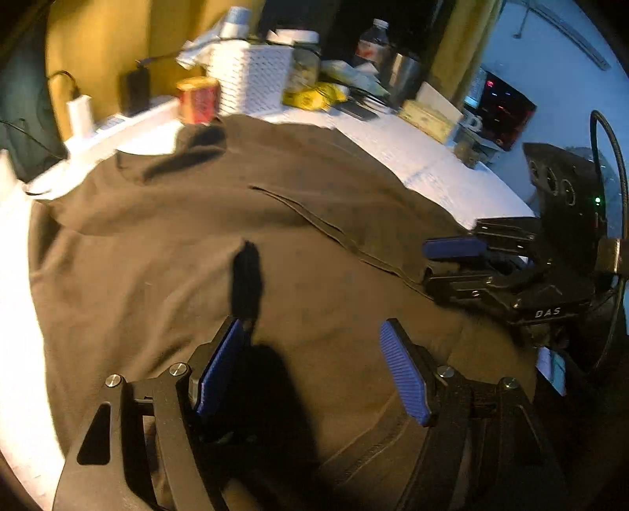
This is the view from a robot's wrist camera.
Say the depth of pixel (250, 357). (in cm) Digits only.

12.7

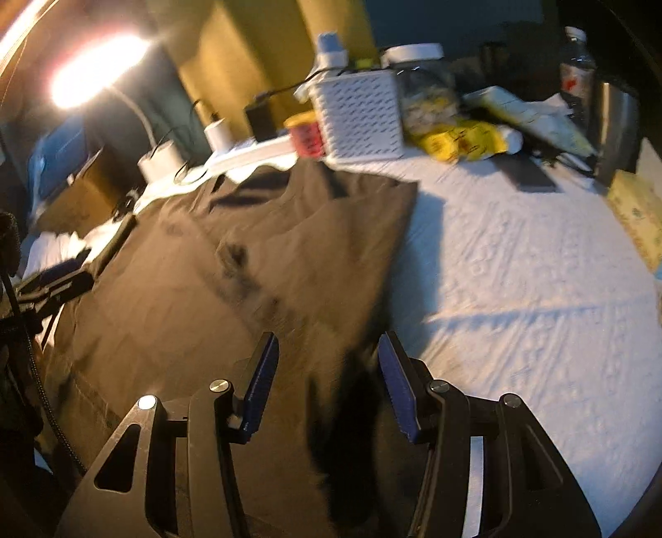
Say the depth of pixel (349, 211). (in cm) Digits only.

21.6

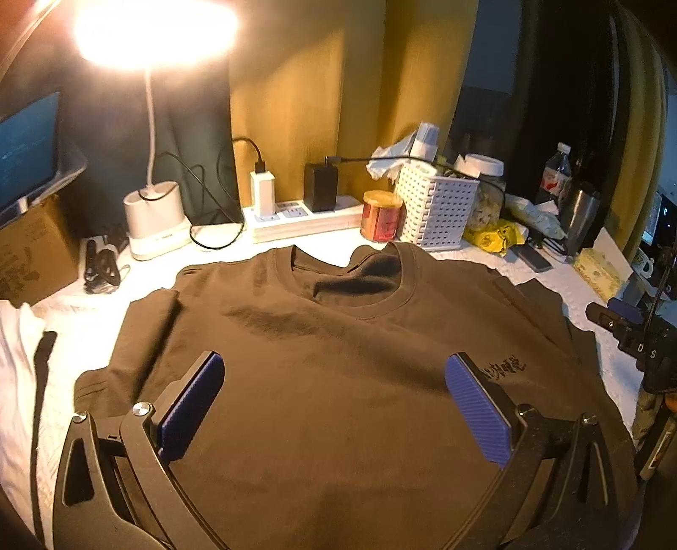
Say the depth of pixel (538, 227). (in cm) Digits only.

37.0

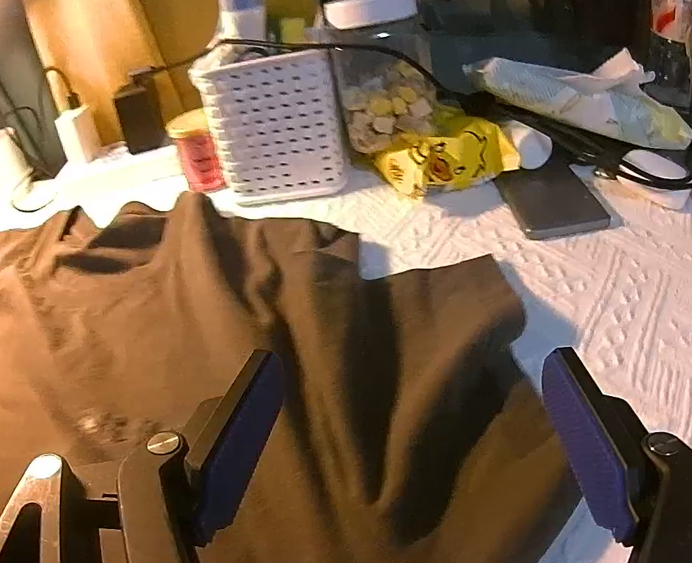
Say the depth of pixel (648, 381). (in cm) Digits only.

17.4

